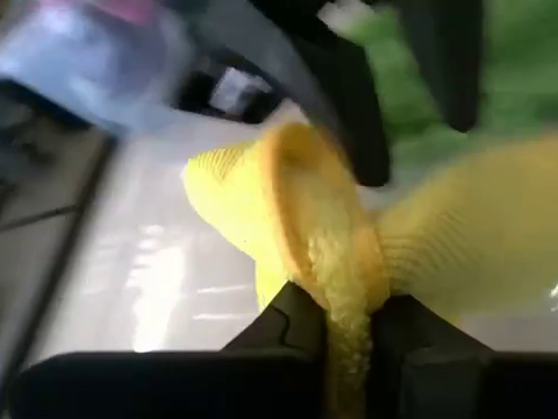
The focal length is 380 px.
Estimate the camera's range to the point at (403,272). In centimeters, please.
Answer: The depth is 8.5 cm.
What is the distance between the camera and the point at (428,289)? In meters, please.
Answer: Roughly 0.089 m from the viewpoint.
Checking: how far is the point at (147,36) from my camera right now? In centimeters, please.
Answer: I'd say 35.2 cm.
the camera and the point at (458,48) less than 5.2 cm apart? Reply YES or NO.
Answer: NO
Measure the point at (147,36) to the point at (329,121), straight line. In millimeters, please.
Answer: Roughly 306 mm.
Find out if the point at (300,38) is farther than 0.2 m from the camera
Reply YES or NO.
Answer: NO
